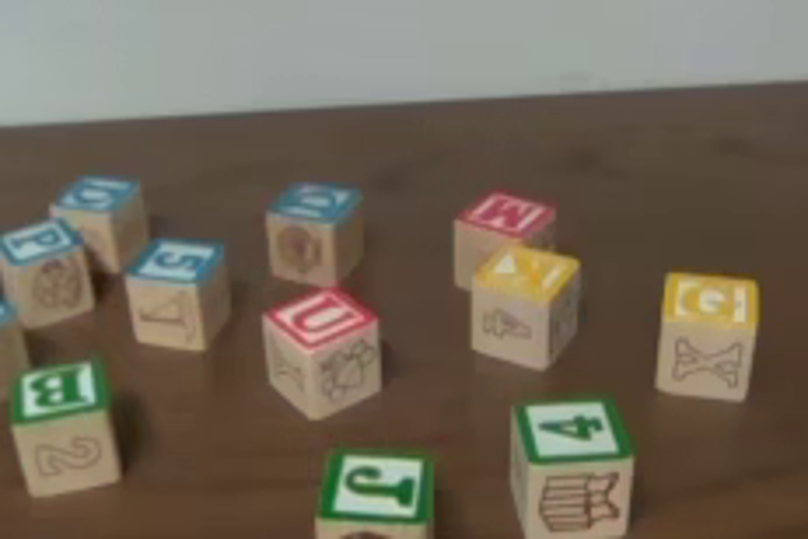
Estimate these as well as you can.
Question: Do you think the yellow-faced cube at x=708, y=320 is narrow enough for the gripper fingers if they open to 5 cm? (yes/no)
Answer: yes

Question: Can you tell me if the red-faced cube at x=320, y=330 is right or left of the yellow-faced cube at x=708, y=320 in this shot?
Answer: left

Question: Hey, can you tell me if the red-faced cube at x=320, y=330 is wider than 2 cm? (yes/no)
Answer: yes

Question: To get the yellow block at x=529, y=274 to the horizontal middle of the wrist-camera image, which way does it need to be moved sideways?
Answer: left

